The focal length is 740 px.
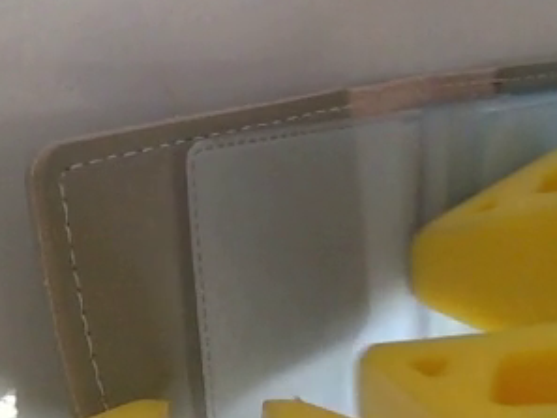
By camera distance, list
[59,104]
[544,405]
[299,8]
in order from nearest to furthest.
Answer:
1. [544,405]
2. [59,104]
3. [299,8]

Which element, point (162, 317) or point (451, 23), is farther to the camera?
point (451, 23)

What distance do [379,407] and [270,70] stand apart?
57 millimetres

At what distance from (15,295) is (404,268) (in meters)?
0.075

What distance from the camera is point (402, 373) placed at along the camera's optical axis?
0.100m

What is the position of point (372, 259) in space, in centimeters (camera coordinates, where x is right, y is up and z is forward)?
(1.7, -0.9, 14.3)

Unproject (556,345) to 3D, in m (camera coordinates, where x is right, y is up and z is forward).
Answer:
(0.033, -0.016, 0.092)

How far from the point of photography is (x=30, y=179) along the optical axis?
105 mm

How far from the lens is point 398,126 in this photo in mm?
141

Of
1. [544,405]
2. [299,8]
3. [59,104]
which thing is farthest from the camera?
[299,8]

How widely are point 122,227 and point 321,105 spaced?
42 millimetres

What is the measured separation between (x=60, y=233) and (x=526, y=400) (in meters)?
0.067

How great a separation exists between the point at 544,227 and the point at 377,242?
0.030m

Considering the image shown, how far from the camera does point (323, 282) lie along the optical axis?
13.8cm

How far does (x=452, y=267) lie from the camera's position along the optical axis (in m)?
0.139

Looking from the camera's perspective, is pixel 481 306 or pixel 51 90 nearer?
pixel 51 90

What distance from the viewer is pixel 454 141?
14.9cm

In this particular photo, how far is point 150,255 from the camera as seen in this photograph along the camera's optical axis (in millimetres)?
117

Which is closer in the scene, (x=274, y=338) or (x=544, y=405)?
(x=544, y=405)

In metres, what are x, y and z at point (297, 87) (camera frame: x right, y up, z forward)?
(0.003, 0.021, 0.128)

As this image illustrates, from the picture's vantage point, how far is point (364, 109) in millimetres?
136

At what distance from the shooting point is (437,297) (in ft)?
0.469

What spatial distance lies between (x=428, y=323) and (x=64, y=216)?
0.080 meters
